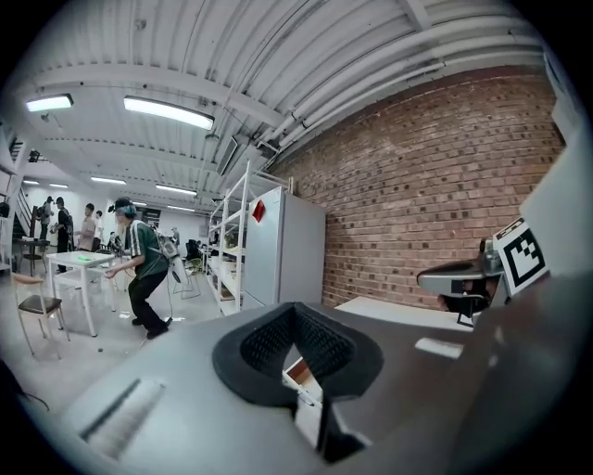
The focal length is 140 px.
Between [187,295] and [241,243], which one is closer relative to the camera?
[241,243]

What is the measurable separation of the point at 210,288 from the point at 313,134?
11.816ft

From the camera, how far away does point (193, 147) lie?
2.097m

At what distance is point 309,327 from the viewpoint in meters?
0.084

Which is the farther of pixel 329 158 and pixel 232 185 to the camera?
pixel 232 185

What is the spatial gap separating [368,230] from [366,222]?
70 millimetres

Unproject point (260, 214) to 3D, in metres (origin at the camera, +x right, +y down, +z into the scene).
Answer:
(-0.264, -0.170, 1.048)

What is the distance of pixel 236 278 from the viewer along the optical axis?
1255 millimetres

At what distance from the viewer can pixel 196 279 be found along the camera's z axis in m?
3.313

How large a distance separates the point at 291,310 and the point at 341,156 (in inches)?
60.43

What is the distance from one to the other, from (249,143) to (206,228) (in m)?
3.984

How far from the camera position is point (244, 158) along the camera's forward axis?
2129mm

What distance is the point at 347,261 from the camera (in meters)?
1.134

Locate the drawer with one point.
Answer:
[299, 373]

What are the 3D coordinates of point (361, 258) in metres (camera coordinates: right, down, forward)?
(0.530, 0.171, 1.042)

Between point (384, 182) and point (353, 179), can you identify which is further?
point (353, 179)

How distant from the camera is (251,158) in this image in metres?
2.118

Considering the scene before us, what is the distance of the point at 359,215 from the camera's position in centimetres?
109.0
